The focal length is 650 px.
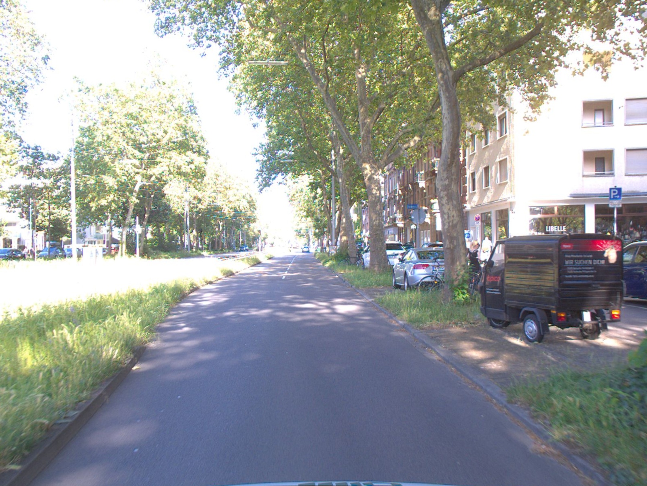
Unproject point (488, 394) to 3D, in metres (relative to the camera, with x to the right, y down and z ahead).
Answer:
(1.69, 1.47, 6.71)

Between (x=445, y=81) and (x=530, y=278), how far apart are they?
196 inches

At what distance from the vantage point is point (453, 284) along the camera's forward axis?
44.6ft

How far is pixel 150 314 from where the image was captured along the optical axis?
1160 centimetres

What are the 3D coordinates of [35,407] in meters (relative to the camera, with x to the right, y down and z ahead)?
(-2.08, 1.13, 4.71)

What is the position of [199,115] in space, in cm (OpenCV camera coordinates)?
(-1452, -1427, 7630)

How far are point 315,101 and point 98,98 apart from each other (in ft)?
108

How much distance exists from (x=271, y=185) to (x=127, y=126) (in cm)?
1479

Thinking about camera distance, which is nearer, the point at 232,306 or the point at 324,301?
the point at 232,306

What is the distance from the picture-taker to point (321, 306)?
16610 millimetres

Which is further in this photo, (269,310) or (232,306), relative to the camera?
(232,306)

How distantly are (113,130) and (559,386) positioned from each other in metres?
62.2

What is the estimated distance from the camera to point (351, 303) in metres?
17.5

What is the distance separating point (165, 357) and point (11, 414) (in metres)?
4.85

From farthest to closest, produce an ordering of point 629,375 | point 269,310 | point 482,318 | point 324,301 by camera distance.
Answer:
1. point 324,301
2. point 269,310
3. point 482,318
4. point 629,375

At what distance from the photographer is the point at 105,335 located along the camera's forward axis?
26.1 feet

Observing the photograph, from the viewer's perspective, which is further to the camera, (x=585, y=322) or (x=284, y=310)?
(x=284, y=310)

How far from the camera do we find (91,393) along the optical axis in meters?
6.01

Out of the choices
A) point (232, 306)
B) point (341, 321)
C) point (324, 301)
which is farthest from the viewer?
point (324, 301)

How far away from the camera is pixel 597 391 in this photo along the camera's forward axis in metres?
5.31

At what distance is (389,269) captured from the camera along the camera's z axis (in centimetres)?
2754

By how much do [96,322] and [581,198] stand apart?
36.7 m

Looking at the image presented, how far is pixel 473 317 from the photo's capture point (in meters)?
12.0
